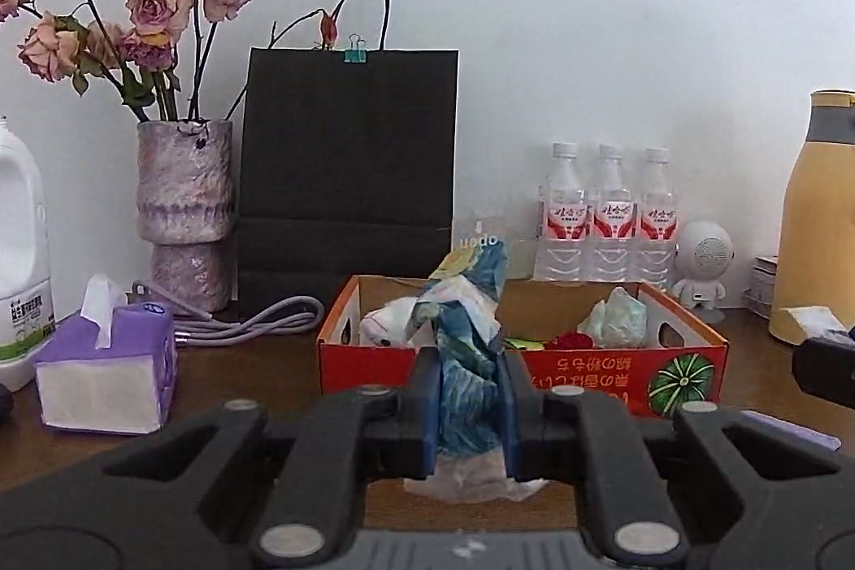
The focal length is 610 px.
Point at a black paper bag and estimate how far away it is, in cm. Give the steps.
Position in the image: (349, 148)
Edge pixels: (240, 182), (452, 184)
Size in the image = √((452 − 240)² + (184 − 182)²) = 212 px
Real size ≈ 24.6 cm
Distance from the camera = focal length × real size / size in the image = 610 × 24.6 / 212 = 70.8 cm
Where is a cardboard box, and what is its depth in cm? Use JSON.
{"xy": [679, 364], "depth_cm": 45.0}
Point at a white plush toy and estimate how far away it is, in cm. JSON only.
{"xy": [706, 250], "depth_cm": 75.1}
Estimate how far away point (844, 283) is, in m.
0.610
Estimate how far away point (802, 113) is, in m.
0.814
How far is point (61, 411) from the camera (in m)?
0.357
